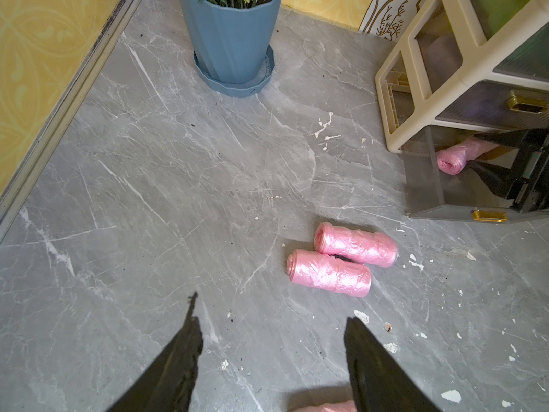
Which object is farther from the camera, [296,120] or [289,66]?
[289,66]

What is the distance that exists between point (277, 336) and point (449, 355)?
229 millimetres

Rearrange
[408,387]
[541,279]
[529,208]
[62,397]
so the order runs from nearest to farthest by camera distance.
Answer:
[408,387] < [62,397] < [529,208] < [541,279]

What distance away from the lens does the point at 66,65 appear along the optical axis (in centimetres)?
35.0

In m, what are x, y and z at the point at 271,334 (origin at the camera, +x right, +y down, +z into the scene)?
(-0.004, 0.142, 0.276)

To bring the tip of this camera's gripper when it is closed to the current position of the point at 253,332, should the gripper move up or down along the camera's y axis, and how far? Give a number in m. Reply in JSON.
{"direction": "down", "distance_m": 0.091}

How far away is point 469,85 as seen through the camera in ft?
0.839

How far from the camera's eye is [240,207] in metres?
0.315

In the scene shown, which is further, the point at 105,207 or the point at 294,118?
the point at 294,118

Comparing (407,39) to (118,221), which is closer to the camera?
(118,221)

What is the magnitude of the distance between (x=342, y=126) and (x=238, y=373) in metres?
0.364

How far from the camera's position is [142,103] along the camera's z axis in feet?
1.096

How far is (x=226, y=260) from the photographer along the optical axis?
29.1cm

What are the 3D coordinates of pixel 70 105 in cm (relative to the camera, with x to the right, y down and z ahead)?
(-31.3, -14.4, 34.3)

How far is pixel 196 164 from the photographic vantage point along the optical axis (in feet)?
1.056

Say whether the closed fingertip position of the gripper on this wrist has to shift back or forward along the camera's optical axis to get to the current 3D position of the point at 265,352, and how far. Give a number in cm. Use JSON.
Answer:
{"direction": "forward", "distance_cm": 17.3}

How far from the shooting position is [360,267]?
29.0cm

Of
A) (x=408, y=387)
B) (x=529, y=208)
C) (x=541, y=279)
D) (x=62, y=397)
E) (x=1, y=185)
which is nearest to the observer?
(x=408, y=387)

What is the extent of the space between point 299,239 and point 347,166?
14.0 centimetres

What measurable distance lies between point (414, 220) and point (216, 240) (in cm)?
29.8

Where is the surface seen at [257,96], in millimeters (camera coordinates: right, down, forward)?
(-28, -171, 377)

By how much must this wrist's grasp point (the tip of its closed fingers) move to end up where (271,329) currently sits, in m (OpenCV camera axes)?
(-0.002, 0.089, 0.181)

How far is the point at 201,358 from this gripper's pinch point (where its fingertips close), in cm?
20.9

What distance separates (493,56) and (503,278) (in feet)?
0.996

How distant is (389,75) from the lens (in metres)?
0.405

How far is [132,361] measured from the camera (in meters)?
0.244

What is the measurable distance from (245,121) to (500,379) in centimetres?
48.0
